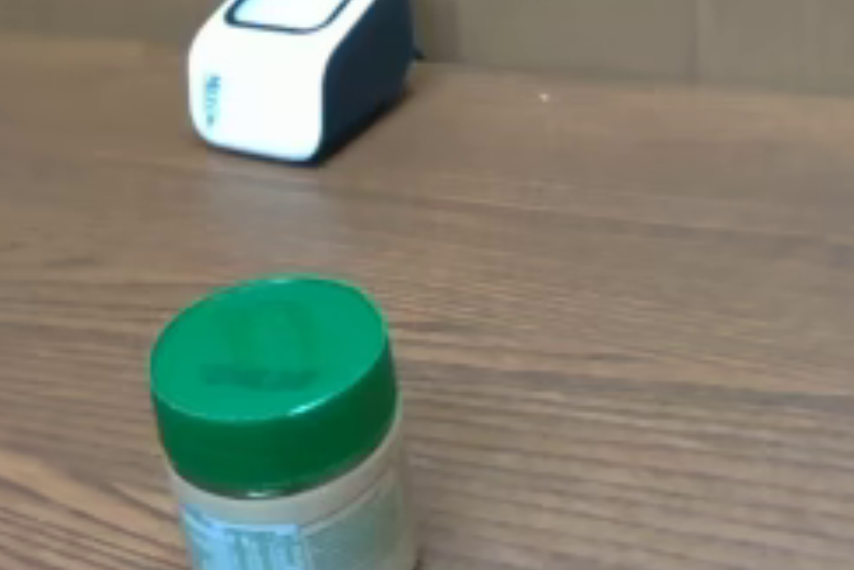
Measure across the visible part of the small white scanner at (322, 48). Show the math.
Actual size ≈ 12.5 cm
Edges: (190, 48), (414, 48)
Size in the image = 414 - 190 = 224 px
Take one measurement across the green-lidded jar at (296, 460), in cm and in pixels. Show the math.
Actual size ≈ 6.1 cm
Edges: (174, 481), (401, 443)
Size in the image = √((401 - 174)² + (481 - 443)²) = 230 px
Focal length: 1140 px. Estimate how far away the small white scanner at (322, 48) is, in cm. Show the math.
Distance from the camera = focal length · actual size / size in the image = 1140 · 12.5 / 224 = 63.6 cm
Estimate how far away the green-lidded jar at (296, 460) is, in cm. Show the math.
Distance from the camera = focal length · actual size / size in the image = 1140 · 6.1 / 230 = 30.2 cm
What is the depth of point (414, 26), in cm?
71.3
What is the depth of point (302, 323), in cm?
31.7
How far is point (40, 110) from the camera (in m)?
0.71
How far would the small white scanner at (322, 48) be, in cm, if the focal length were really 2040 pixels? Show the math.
Distance from the camera = focal length · actual size / size in the image = 2040 · 12.5 / 224 = 113.8 cm
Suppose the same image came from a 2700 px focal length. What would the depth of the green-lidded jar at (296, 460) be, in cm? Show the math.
Distance from the camera = focal length · actual size / size in the image = 2700 · 6.1 / 230 = 71.6 cm
